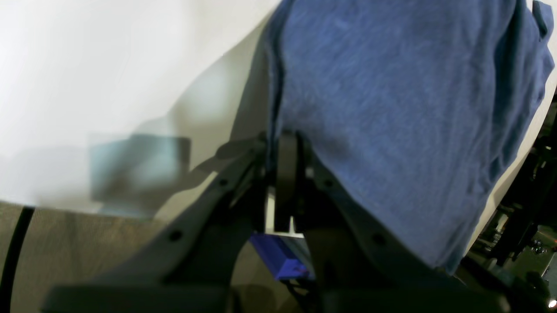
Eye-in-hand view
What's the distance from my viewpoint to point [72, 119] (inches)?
Roughly 3.9 inches from the viewpoint.

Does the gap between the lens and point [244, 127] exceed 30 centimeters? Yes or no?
no

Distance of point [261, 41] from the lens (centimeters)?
Somewhere near 12.7 centimeters.

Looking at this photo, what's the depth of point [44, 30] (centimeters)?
8.4 centimeters.

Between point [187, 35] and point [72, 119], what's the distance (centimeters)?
roughly 6.1 centimeters

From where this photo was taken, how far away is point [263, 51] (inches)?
Looks like 5.1 inches.

